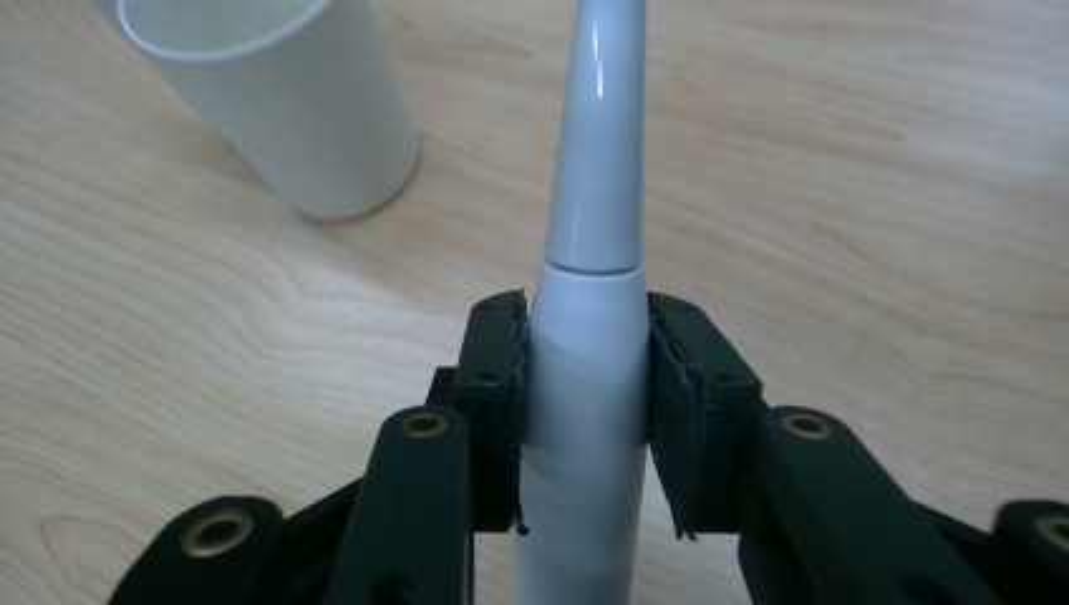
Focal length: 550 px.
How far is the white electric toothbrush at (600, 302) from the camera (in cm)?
8.9
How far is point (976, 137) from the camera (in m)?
0.232
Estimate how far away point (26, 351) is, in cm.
23.7
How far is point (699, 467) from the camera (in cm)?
7.4
